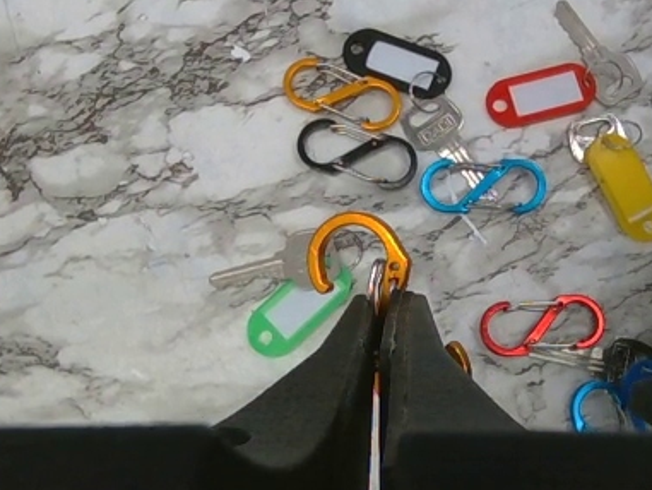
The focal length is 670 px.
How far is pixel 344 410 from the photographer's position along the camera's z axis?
8.5cm

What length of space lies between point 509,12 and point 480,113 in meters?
0.050

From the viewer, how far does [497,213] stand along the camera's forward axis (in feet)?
0.904

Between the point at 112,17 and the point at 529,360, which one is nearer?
the point at 529,360

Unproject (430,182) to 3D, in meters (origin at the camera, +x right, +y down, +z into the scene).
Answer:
(0.044, -0.026, 0.277)

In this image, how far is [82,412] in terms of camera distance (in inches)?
11.03

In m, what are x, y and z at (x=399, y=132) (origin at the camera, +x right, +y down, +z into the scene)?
(0.032, -0.048, 0.284)

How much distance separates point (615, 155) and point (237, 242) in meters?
0.162

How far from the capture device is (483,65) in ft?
0.937

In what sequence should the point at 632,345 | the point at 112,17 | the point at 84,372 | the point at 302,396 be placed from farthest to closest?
the point at 112,17 → the point at 84,372 → the point at 632,345 → the point at 302,396

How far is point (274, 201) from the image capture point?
0.285m

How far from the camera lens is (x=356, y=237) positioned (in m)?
0.280

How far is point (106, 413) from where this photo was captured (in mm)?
279

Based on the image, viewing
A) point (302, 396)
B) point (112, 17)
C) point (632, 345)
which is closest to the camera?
point (302, 396)

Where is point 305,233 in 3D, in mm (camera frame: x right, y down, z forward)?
(-8, -5, 281)

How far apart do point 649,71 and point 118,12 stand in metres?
0.235

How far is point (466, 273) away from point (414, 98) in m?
0.078

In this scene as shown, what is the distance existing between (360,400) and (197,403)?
0.199 meters

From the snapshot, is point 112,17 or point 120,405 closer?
point 120,405

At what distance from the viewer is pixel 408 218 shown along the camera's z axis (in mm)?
279

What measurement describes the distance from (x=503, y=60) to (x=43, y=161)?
0.658 ft

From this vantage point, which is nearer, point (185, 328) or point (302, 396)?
point (302, 396)

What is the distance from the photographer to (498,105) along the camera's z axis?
0.281m
